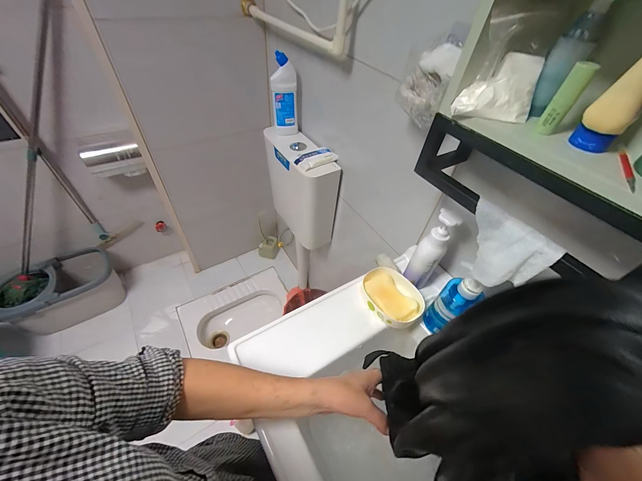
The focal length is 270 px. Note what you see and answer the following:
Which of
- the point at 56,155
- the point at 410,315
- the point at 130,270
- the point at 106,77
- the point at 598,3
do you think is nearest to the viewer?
the point at 598,3

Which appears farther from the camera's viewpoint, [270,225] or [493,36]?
[270,225]

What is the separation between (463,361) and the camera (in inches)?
7.75

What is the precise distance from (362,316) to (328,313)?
0.07 metres

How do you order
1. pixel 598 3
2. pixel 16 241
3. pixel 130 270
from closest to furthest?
pixel 598 3, pixel 16 241, pixel 130 270

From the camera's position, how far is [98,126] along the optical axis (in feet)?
3.37

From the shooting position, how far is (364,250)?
1526mm

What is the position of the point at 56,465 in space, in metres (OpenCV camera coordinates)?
(-0.173, 0.147, 0.177)

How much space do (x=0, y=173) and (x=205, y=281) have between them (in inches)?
41.93

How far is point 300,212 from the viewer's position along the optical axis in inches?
43.70

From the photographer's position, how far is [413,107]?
1.587 ft

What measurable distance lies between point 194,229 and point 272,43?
108.9 cm

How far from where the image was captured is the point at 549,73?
0.33 meters

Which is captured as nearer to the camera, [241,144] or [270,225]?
[241,144]

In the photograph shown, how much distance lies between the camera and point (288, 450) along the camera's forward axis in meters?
0.42

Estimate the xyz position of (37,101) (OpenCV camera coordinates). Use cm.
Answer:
(-98.1, -48.1, 93.4)

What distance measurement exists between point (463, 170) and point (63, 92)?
129.0 centimetres

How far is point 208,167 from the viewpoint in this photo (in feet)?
4.53

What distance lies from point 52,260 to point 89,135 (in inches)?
27.28

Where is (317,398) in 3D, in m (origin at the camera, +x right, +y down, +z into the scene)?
(-0.004, 0.206, 0.352)

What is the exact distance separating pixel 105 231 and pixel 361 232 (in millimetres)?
1326

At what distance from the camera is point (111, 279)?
4.367ft

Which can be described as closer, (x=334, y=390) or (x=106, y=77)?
(x=334, y=390)
